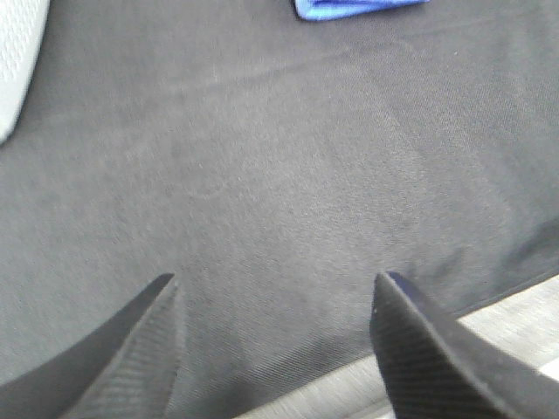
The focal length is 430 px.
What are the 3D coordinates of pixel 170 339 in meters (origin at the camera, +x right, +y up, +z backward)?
(-0.026, -0.036, -0.105)

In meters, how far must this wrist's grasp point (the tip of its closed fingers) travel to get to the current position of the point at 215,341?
0.231

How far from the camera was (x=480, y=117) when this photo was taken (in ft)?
1.494

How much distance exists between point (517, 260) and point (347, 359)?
0.603 ft

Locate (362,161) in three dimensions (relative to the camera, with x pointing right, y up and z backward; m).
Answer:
(0.082, 0.028, -0.415)

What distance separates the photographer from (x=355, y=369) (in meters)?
0.333

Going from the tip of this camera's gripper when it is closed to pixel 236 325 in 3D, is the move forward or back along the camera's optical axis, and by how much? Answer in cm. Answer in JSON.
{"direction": "forward", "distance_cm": 21.6}

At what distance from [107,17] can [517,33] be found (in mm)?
465

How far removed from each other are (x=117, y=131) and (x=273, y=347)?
237 millimetres

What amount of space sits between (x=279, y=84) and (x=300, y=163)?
0.307 ft

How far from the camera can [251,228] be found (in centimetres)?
37.3

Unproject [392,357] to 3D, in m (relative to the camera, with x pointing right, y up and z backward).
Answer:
(0.028, -0.040, -0.105)

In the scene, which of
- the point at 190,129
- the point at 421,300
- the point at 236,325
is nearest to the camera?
the point at 421,300

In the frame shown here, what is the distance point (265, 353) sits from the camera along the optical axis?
0.331m

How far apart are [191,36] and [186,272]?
25.3 centimetres

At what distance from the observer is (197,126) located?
1.347ft

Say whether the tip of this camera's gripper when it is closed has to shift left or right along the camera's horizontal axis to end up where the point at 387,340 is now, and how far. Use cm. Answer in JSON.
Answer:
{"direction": "right", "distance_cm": 2.7}

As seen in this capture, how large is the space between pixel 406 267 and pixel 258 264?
129mm

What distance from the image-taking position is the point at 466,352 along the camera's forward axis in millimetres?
79

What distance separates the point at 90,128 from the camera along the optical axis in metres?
0.396

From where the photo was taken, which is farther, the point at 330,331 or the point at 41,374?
the point at 330,331

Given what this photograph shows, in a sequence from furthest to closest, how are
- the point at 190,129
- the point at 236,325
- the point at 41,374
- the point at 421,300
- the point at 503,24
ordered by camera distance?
the point at 503,24
the point at 190,129
the point at 236,325
the point at 421,300
the point at 41,374

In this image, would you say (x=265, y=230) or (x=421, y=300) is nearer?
(x=421, y=300)

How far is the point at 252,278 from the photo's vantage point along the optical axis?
0.354 meters

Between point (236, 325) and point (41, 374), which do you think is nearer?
point (41, 374)

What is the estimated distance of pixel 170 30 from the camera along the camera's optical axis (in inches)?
17.92

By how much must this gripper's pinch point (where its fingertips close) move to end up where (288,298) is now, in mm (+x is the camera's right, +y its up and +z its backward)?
(9, -56, -230)
